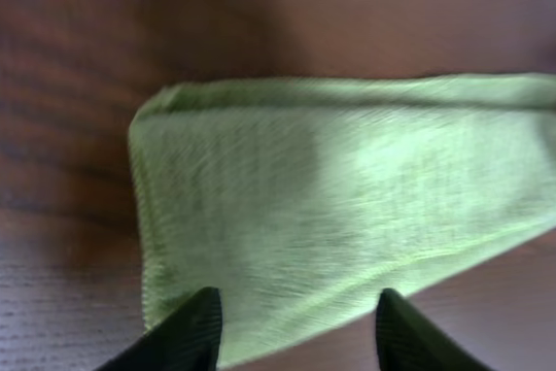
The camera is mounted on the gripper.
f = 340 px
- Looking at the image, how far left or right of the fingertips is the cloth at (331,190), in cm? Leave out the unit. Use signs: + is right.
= +1.8
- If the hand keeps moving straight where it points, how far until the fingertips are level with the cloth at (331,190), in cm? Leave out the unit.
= 7.7
